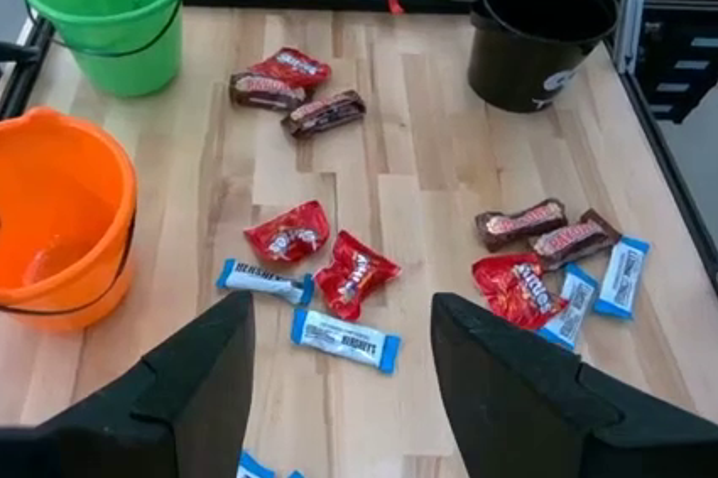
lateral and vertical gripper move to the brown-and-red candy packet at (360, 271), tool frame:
Right: 1.9 in, then down: 6.3 in.
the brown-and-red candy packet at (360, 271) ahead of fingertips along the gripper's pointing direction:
14.2 in.
